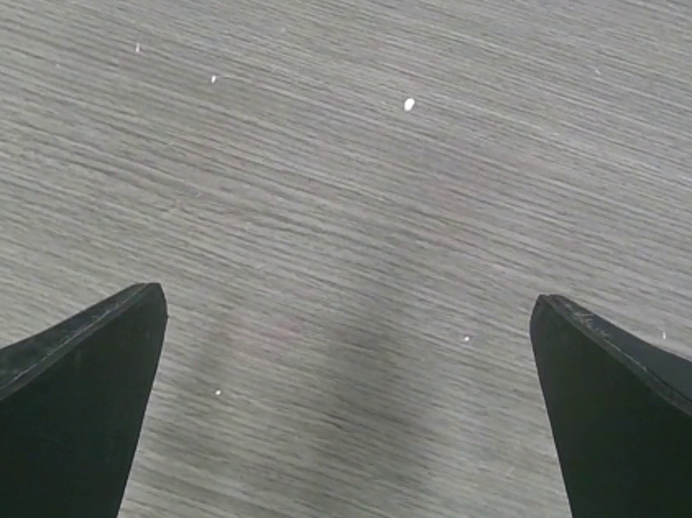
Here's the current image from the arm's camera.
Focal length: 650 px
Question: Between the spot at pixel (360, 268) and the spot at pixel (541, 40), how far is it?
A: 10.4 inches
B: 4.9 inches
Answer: B

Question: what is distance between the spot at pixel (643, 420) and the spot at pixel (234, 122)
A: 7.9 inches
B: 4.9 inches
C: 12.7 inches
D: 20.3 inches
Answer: A

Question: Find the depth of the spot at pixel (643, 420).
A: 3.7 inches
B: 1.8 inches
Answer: A

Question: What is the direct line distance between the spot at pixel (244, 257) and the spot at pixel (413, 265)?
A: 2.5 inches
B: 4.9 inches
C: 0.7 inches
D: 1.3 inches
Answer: A

